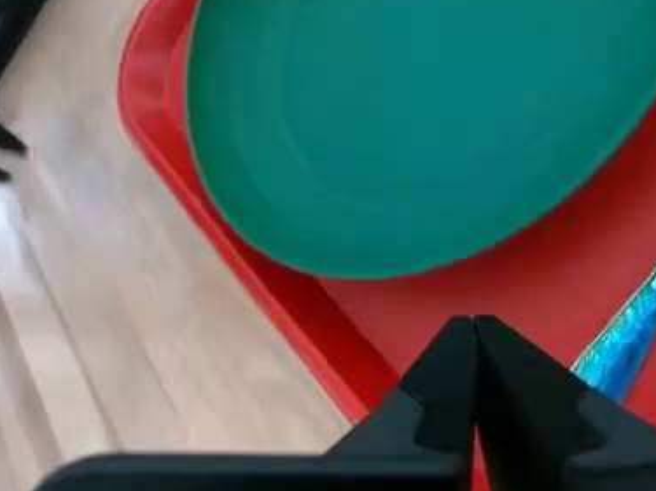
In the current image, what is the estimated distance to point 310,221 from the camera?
27.1cm

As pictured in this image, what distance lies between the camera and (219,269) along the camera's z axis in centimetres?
32.2

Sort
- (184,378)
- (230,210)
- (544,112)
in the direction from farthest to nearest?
(184,378) → (230,210) → (544,112)

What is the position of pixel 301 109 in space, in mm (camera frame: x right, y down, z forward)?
(-12, -69, 294)

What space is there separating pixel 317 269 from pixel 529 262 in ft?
0.287

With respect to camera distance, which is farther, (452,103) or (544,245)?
(452,103)

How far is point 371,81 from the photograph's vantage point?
0.274m

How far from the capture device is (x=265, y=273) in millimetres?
284

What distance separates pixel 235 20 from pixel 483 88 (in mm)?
140

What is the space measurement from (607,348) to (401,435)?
0.159 metres

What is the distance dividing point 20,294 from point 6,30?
23.3cm

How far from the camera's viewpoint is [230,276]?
316mm

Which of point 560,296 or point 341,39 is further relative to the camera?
point 341,39

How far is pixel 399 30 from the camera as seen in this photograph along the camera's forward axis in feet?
0.882

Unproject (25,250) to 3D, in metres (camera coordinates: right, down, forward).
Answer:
(-0.219, 0.004, 0.452)

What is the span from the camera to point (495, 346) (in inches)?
3.43

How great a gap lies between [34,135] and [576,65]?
1.378 ft

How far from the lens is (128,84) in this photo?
362mm

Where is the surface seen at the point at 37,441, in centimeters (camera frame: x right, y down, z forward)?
(-18.4, 12.6, 39.5)

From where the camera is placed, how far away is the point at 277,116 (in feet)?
0.974

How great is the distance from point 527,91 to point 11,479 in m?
0.401

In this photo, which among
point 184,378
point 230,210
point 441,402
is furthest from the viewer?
point 184,378

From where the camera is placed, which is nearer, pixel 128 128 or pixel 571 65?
pixel 571 65
